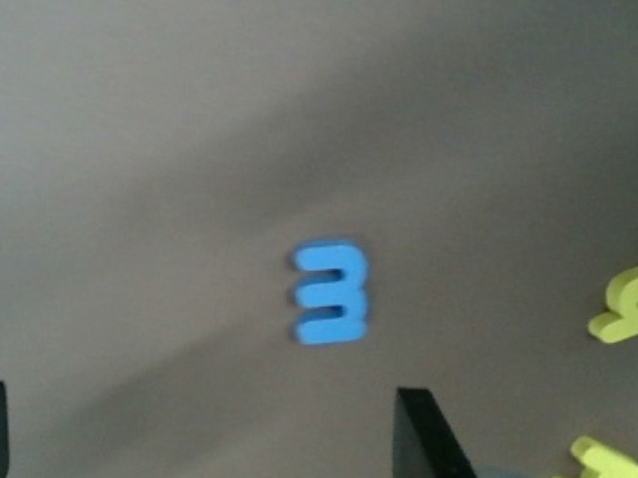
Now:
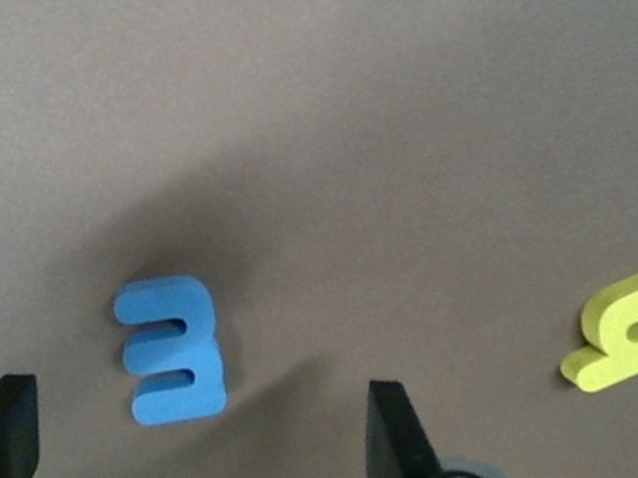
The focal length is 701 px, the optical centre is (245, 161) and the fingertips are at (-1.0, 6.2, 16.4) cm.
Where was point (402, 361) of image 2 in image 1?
[480, 314]
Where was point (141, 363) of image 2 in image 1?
[309, 299]
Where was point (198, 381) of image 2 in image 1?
[348, 314]
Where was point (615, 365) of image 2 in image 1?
[627, 325]
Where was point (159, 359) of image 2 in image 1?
[322, 297]
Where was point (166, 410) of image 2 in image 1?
[324, 333]
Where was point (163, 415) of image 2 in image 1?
[321, 337]
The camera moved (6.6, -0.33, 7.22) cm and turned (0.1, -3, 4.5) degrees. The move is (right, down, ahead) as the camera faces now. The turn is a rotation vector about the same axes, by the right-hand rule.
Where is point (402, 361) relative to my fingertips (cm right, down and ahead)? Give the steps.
Same point in image 1: (480, 314)
Lens distortion: small
With the camera's turn undone = (480, 314) rotated by (-0.1, 3, -4.5) degrees = (533, 298)
Disparity in x = 533 − 402 = 131 px
Pixels from centre = 533 − 245 = 288 px
Depth = (focal length × move right − pixels from centre × move ahead) / disparity = (701 × 6.6 − 288 × 7.22) / 131 = (4626.6 − 2079.36) / 131 = 2547.24 / 131 = 19.4 cm
Right of the camera = (x − centre x) × depth / focal length = (402 − 245) × 19.4 / 701 = 4.3 cm
Down from the camera = (y − centre y) × depth / focal length = (361 − 161) × 19.4 / 701 = 5.5 cm
Offset = (right, down, depth) − fingertips = (4.3, 5.5, 19.4) − (-1.0, 6.2, 16.4) = (5.3, -0.7, 3.0) cm
Would the fingertips close on that exact spot? no
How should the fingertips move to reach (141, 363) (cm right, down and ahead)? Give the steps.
Same point in image 1: (309, 299)
Lens distortion: small
With the camera's turn undone = (309, 299) rotated by (-0.1, 3, -4.5) degrees = (357, 294)
Disparity in x = 357 − 141 = 216 px
Pixels from centre = 357 − 245 = 112 px
Depth = (focal length × move right − pixels from centre × move ahead) / disparity = (701 × 6.6 − 112 × 7.22) / 216 = (4626.6 − 808.64) / 216 = 3817.96 / 216 = 17.7 cm
Right of the camera = (x − centre x) × depth / focal length = (141 − 245) × 17.7 / 701 = -2.6 cm
Down from the camera = (y − centre y) × depth / focal length = (363 − 161) × 17.7 / 701 = 5.1 cm
Offset = (right, down, depth) − fingertips = (-2.6, 5.1, 17.7) − (-1.0, 6.2, 16.4) = (-1.6, -1.1, 1.3) cm
Would the fingertips close on that exact spot? maybe
